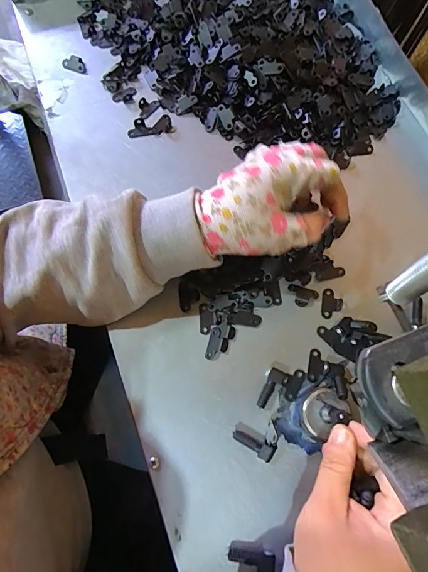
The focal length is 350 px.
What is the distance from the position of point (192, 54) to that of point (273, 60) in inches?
3.68

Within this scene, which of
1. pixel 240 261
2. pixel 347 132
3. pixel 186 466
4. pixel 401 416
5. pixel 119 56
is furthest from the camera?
pixel 119 56

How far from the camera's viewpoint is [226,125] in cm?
38.9

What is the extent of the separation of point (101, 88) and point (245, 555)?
1.600 ft

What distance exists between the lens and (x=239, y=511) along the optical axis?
28.8cm

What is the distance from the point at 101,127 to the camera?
0.401 meters

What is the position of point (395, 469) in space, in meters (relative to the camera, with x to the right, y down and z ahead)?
(0.090, 0.091, 0.176)

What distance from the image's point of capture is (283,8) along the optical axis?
404 millimetres

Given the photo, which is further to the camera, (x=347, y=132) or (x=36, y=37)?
(x=36, y=37)

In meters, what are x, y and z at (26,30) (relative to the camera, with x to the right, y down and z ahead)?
(-0.237, -0.321, 0.445)

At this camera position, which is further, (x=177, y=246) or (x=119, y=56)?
(x=119, y=56)

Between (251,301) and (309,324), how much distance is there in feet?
0.190

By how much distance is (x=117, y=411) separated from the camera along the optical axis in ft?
1.886

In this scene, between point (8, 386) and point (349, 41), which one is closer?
point (8, 386)

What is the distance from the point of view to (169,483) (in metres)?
0.295

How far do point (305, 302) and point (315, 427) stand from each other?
10.8 cm

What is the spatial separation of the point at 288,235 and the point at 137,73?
11.87 inches

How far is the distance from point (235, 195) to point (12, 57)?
1.600 m

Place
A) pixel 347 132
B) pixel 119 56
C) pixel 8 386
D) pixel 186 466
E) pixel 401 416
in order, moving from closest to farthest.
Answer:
pixel 401 416 → pixel 8 386 → pixel 186 466 → pixel 347 132 → pixel 119 56

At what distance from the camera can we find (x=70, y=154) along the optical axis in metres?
0.387

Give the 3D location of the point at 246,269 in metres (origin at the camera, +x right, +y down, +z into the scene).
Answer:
(0.031, -0.016, 0.338)

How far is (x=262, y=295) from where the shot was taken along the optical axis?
33.0 centimetres

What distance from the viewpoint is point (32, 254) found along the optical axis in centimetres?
28.0
